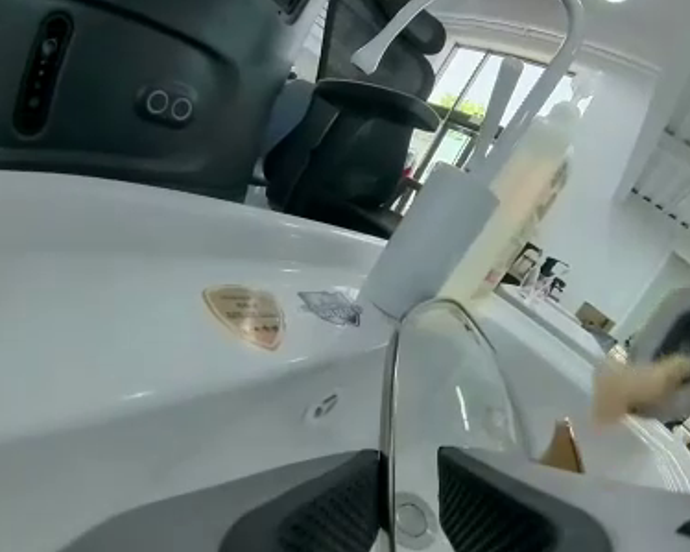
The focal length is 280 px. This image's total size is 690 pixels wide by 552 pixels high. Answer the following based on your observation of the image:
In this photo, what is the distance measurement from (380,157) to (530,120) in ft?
2.436

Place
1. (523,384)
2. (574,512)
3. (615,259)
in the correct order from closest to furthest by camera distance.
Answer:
(574,512) < (523,384) < (615,259)

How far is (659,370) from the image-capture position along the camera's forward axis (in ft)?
0.281

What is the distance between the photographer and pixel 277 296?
0.158 meters

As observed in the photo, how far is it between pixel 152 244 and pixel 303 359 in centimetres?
9.3

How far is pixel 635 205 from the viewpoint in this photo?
261.0 centimetres

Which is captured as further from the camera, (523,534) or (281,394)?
(281,394)

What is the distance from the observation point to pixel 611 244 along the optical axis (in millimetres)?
2835

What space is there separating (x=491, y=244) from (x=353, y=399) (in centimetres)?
19.8

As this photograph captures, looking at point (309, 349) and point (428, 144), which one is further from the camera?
point (428, 144)

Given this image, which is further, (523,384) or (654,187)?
(654,187)

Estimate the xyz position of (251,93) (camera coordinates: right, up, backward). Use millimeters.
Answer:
(-112, 207, -299)

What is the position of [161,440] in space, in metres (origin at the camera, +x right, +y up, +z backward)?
(-0.065, -0.052, -0.080)

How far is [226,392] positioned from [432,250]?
15.2 centimetres

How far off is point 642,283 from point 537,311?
4.024 meters

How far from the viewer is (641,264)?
2561mm

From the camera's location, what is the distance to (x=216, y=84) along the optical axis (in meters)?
0.255

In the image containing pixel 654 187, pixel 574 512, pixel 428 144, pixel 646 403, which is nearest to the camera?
pixel 574 512

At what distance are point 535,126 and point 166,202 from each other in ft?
1.004

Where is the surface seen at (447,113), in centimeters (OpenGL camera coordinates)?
(181.6, 319.2, -483.1)

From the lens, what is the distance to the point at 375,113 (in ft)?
1.384

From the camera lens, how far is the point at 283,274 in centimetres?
17.9

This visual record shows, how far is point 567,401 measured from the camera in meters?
0.255
